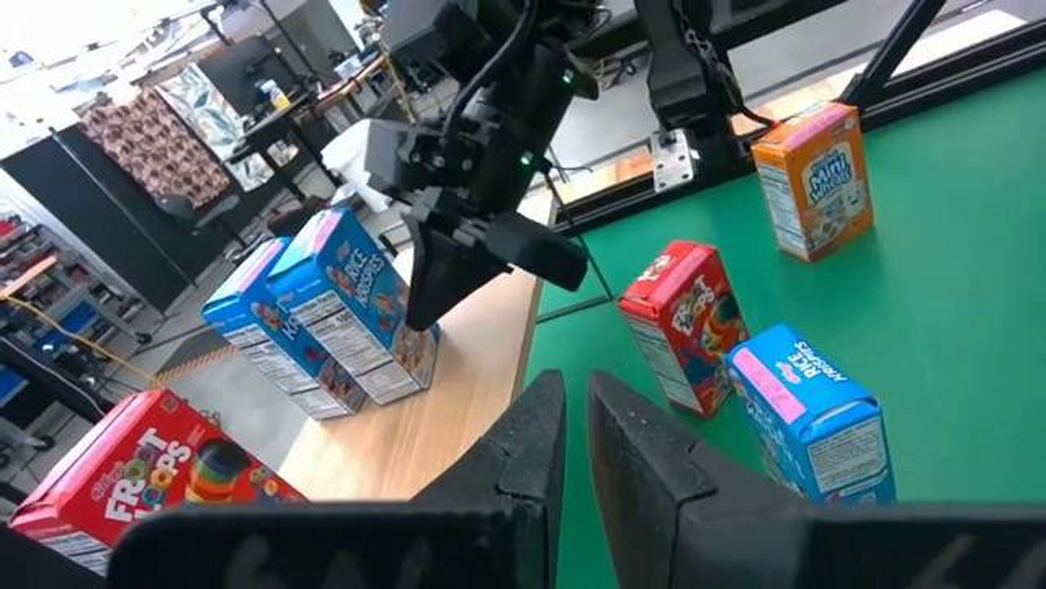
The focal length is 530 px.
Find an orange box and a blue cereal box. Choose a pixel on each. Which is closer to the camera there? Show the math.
Orange box: at (808, 156), depth ≈ 43.6 cm
Blue cereal box: at (259, 328), depth ≈ 34.6 cm
Comparison: 34.6 < 43.6
Closer: blue cereal box
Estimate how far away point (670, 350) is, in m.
0.379
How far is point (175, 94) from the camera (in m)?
4.580
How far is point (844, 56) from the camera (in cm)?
262.2
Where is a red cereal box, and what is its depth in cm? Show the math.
Location: (677, 305)
Edges: (645, 353), (738, 305)
Size in pixels = sqrt((738 - 645)^2 + (353 - 305)^2) = 105 px
Physical size ≈ 8.0 cm
Distance = focal length * physical size / size in pixels = 530 * 8.0 / 105 = 40.4 cm
